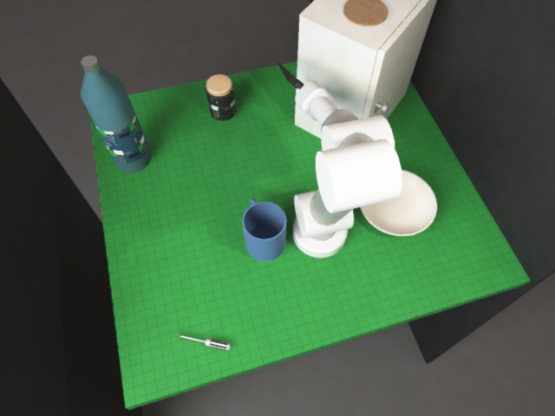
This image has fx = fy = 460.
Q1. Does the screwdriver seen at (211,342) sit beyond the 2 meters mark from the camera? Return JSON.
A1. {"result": false}

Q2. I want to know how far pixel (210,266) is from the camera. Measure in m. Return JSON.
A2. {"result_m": 1.007}

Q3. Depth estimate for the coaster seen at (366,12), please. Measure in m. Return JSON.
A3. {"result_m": 0.922}

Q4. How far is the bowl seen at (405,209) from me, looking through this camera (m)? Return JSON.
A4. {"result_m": 1.073}

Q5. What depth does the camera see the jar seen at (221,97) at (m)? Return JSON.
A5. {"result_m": 1.135}

